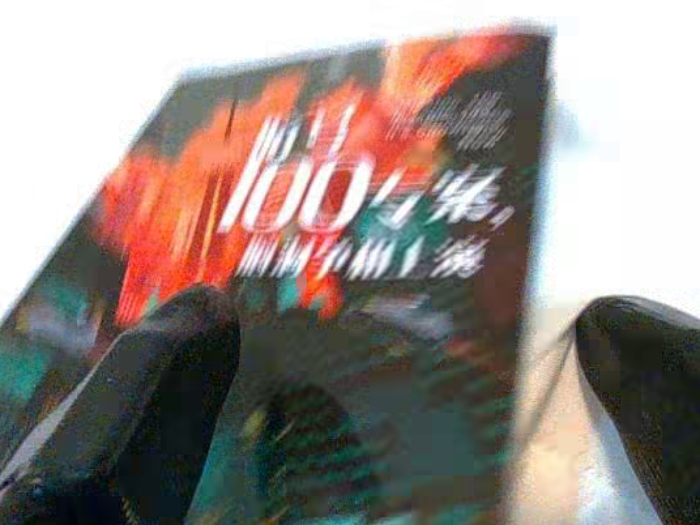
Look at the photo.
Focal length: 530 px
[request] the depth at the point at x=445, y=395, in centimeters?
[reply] Approximately 9.7 cm.
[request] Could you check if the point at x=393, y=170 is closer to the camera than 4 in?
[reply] No.
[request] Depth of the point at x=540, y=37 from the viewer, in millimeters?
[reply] I'd estimate 136 mm.
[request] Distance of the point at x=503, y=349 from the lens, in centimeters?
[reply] That's 9.8 cm.
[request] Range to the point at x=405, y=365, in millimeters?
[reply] About 101 mm from the camera.
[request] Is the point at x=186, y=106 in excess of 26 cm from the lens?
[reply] No.
